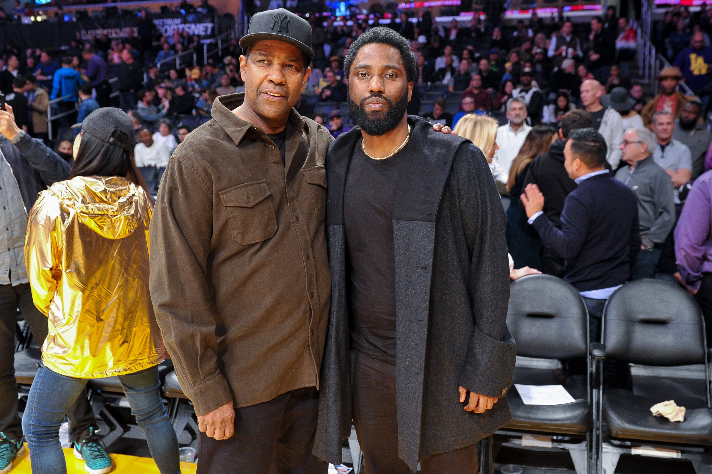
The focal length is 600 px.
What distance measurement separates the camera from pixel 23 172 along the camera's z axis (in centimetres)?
303

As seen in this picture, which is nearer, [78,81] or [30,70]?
[78,81]

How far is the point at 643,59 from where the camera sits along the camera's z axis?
1207cm

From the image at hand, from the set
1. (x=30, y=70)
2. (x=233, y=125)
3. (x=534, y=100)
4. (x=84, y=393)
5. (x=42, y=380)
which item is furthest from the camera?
(x=30, y=70)

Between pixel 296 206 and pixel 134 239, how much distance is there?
96 cm

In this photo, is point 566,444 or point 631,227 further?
point 631,227

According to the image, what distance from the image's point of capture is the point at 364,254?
6.27ft

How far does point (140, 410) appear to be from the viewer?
257 cm

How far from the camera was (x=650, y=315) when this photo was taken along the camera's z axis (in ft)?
10.5

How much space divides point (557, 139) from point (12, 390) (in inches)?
140

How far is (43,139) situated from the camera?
10482 mm

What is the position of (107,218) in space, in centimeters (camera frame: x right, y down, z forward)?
(-98, -7, 239)

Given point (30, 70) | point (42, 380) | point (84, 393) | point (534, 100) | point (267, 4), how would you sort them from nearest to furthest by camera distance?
point (42, 380) → point (84, 393) → point (534, 100) → point (30, 70) → point (267, 4)

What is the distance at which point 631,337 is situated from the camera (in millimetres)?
3188

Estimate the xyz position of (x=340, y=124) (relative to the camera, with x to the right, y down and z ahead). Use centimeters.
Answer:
(-21, -153, 821)

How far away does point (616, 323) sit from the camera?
10.5 feet

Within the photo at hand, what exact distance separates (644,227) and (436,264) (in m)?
2.93

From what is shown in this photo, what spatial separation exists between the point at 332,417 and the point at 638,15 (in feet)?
51.4

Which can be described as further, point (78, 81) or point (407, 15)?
point (407, 15)

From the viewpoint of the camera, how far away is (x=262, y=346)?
1.88 meters

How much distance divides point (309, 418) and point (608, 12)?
12229 mm

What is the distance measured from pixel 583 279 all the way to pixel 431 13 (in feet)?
48.8

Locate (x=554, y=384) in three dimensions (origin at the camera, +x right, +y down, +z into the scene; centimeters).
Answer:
(105, 78, 317)
